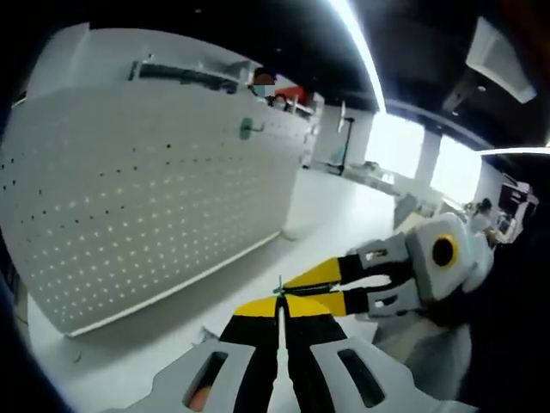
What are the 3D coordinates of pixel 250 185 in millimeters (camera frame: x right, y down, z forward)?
(-61, -55, 400)

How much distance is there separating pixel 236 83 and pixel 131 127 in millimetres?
2723

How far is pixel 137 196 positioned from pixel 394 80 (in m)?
4.44

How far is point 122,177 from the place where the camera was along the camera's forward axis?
0.560ft

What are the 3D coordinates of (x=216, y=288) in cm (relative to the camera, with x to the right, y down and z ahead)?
(-13.2, 16.6, 34.9)

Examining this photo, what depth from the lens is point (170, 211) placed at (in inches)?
10.11

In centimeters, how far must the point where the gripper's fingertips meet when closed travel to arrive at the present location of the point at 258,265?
33.9

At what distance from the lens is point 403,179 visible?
4198mm

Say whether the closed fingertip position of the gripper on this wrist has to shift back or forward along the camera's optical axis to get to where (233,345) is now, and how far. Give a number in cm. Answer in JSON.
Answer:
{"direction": "back", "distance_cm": 7.0}

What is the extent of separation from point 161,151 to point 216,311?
11.51 inches

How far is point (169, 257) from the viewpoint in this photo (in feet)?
0.92

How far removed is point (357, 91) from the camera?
12.266ft

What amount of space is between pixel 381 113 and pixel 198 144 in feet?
18.23

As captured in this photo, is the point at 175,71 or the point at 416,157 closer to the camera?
the point at 175,71

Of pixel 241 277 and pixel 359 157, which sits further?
pixel 359 157

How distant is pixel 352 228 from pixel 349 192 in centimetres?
68.6

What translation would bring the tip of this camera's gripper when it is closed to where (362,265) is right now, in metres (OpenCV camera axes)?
(0.075, -0.003, 0.016)

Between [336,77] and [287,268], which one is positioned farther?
[336,77]

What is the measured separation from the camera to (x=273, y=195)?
1.628 ft

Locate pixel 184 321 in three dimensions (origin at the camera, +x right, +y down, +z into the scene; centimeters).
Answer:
(-16.9, 20.0, 25.4)

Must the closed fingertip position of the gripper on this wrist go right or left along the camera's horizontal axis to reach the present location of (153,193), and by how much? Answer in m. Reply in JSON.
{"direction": "left", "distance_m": 0.178}

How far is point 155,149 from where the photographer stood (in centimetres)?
19.8

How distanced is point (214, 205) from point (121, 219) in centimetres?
17.9

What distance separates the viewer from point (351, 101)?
4374mm

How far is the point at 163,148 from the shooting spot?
209 millimetres

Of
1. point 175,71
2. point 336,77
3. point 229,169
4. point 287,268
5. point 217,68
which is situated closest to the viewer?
point 229,169

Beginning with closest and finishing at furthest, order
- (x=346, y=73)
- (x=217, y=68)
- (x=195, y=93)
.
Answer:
(x=195, y=93) < (x=217, y=68) < (x=346, y=73)
